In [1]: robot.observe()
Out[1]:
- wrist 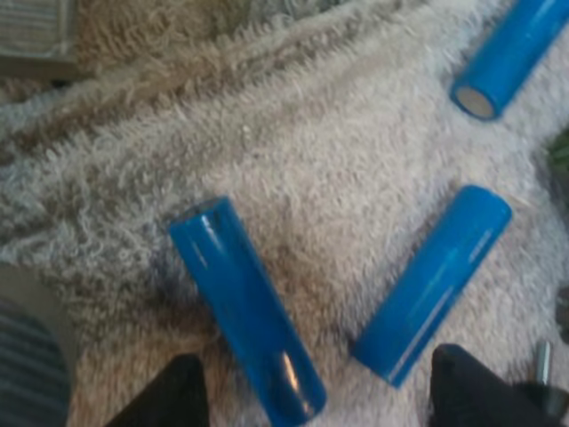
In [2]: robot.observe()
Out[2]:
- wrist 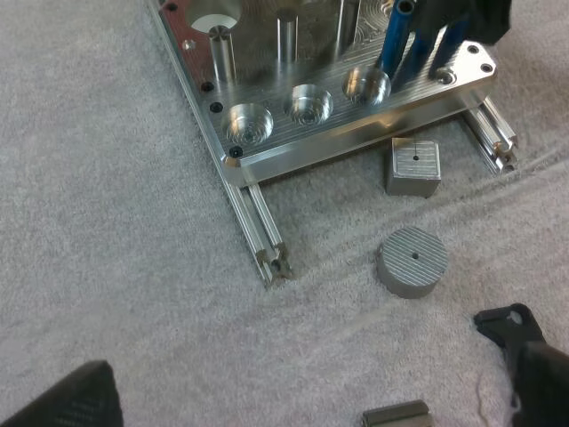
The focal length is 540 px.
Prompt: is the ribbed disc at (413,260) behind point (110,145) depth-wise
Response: No

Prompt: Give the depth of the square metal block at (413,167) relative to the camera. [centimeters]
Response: About 44.3 cm

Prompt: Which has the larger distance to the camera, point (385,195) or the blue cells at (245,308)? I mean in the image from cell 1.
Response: Point (385,195)

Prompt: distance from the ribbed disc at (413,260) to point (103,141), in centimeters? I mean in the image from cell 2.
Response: About 28.6 cm

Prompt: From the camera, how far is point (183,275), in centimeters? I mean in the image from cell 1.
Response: About 14.9 cm

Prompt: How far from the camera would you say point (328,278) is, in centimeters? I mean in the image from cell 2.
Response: About 42.9 cm

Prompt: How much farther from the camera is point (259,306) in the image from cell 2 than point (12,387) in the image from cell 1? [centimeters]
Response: 30.7 cm

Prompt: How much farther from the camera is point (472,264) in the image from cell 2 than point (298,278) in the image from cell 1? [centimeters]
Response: 27.6 cm

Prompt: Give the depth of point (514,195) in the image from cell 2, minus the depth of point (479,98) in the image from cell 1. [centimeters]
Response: 30.0 cm

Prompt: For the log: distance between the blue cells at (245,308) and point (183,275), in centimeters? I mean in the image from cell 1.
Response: About 2.2 cm

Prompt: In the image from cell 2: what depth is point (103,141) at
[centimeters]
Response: About 48.1 cm

